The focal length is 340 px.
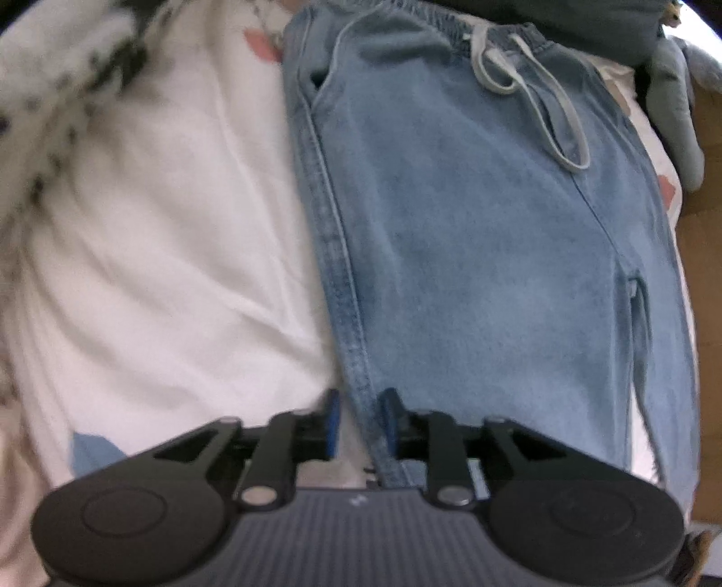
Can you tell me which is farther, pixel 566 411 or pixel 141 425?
pixel 566 411

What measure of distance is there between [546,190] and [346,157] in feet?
0.555

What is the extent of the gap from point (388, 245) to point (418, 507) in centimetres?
13.1

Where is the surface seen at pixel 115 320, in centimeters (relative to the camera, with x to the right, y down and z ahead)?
(-10.8, 0.2, 12.4)

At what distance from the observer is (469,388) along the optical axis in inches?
6.88

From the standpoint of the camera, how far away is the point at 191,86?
0.142m

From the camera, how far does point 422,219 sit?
17.7 cm

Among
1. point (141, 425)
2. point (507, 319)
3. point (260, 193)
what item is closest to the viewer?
point (141, 425)

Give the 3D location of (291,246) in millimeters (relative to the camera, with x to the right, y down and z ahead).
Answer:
(-31, -33, 159)

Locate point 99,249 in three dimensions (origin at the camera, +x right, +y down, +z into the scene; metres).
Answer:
(-0.120, -0.031, 0.122)

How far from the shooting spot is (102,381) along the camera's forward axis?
0.118 metres

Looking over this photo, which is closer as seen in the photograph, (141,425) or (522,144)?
(141,425)

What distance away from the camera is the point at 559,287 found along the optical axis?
0.697 ft

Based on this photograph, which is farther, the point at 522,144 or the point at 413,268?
the point at 522,144

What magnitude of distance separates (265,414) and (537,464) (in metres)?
0.116

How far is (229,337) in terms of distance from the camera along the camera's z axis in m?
0.145

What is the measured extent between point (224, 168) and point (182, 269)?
5.5 centimetres

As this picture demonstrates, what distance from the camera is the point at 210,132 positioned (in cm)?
14.5

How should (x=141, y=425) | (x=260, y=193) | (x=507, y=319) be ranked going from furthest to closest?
1. (x=507, y=319)
2. (x=260, y=193)
3. (x=141, y=425)

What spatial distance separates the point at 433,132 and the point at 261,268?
0.462 ft

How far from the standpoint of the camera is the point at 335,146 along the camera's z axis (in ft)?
0.532

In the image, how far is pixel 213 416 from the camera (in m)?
0.137

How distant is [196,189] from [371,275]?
0.317 feet
